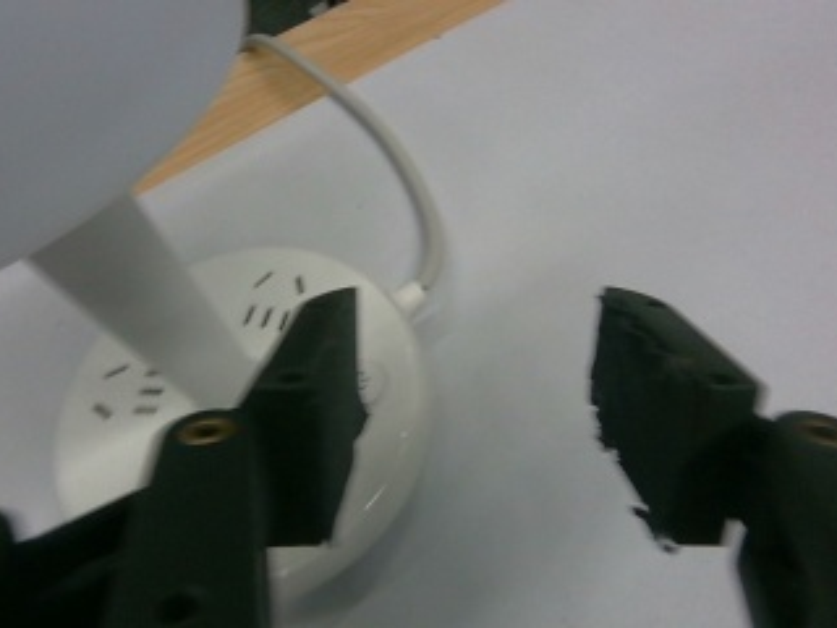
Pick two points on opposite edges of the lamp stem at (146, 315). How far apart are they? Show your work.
Actual size ≈ 2.0 cm
Edges: (121, 341), (186, 276)
Size in pixels = √((186 - 121)² + (341 - 276)²) = 92 px
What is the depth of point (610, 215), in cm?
23.7
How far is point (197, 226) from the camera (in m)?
0.25
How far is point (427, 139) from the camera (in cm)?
26.9
